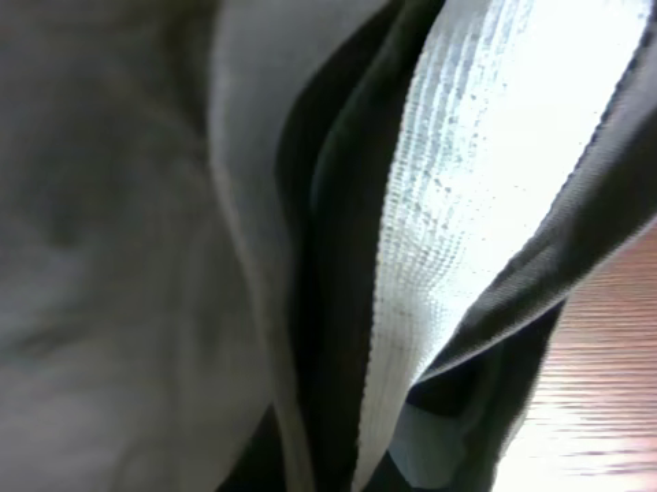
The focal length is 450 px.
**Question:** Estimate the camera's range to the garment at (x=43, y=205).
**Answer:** 16.4cm.

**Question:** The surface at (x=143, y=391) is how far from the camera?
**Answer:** 17.8cm.

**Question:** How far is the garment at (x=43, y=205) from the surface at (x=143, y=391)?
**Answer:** 8.3cm.

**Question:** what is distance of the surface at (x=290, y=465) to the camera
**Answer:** 6.1cm.

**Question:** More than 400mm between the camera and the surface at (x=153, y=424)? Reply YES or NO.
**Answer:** NO.

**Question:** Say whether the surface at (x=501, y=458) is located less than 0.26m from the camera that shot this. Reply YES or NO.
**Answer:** YES.

